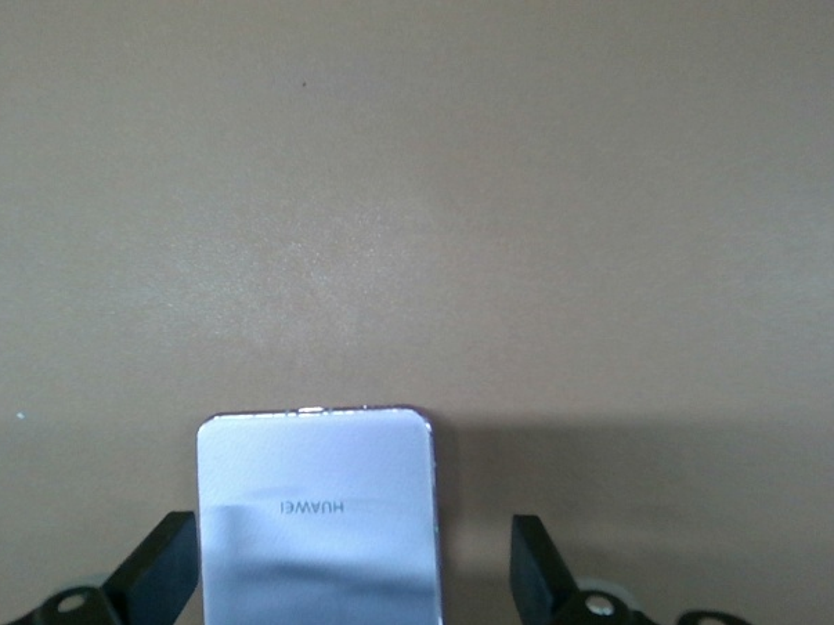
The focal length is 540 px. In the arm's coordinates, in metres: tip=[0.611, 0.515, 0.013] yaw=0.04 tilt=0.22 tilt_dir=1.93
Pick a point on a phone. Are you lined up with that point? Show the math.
Phone: at (322, 560)
Going straight down, the gripper lands at: (362, 523)
Gap right in the image ~ -0.012 m
Gap up in the image ~ -0.012 m
Image right, in the arm's axes = (cos(yaw), sin(yaw)) = (cos(0.04), sin(0.04)) = (0.999, 0.040)
Image up, in the arm's axes = (-sin(yaw), cos(yaw)) = (-0.040, 0.999)
Move = gap right * image right + gap up * image up = -0.012 * (0.999, 0.040) + (-0.012) * (-0.040, 0.999) = (-0.012, -0.012) m
New position = tip + move = (0.611, 0.515) + (-0.012, -0.012) = (0.599, 0.503) m
Distance to move = sqrt((-0.012)**2 + (-0.012)**2) = 0.017 m
Lined up (within 0.02 m)? 0.017 < 0.02, so yes
